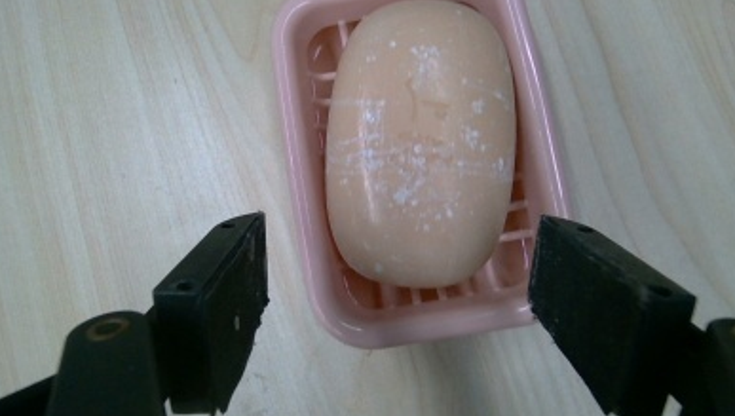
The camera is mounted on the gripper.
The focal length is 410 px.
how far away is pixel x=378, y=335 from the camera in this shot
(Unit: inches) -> The camera is 4.9 inches from pixel x=378, y=335.
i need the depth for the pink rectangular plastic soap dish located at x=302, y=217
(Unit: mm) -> Estimated at 127 millimeters.
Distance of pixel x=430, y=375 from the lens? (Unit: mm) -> 154 millimeters, roughly.
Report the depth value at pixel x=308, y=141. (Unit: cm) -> Depth: 13.1 centimeters.
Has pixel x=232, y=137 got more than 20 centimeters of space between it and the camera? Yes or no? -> no
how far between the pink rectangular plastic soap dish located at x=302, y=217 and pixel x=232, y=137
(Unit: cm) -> 6.0 centimeters
